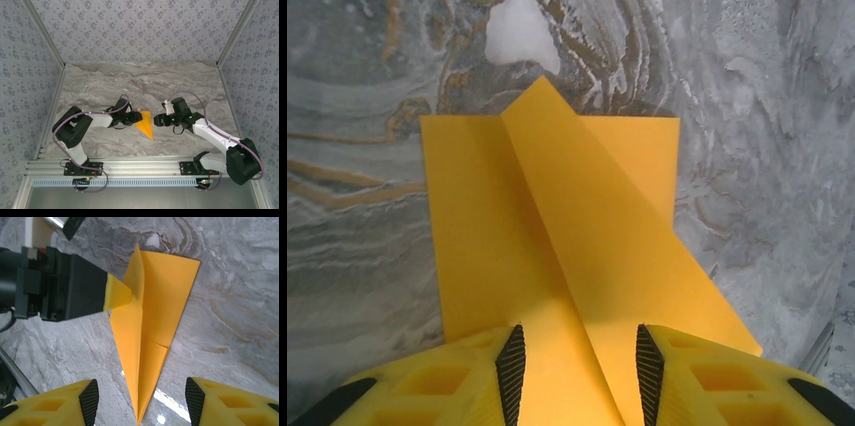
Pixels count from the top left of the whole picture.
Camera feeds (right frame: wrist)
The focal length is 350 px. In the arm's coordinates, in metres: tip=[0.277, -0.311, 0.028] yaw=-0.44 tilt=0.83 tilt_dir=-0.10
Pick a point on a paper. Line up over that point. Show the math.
Paper: pixel (552, 223)
Going straight down, the gripper lands at: (545, 325)
Error right in the image ≈ 0.002 m
Error up in the image ≈ 0.030 m
Image right, in the arm's axes = (cos(yaw), sin(yaw)) = (cos(-0.44), sin(-0.44)) = (0.905, -0.426)
Image up, in the arm's axes = (-sin(yaw), cos(yaw)) = (0.426, 0.905)
Move = error right × image right + error up × image up = 0.002 × (0.905, -0.426) + 0.030 × (0.426, 0.905) = (0.015, 0.026) m
Target = tip + move = (0.277, -0.311) + (0.015, 0.026) = (0.292, -0.285) m
Distance to move = √(0.015² + 0.026²) = 0.030 m
Lined up before the move (within 0.02 m)? 0.030 ≥ 0.02, so no
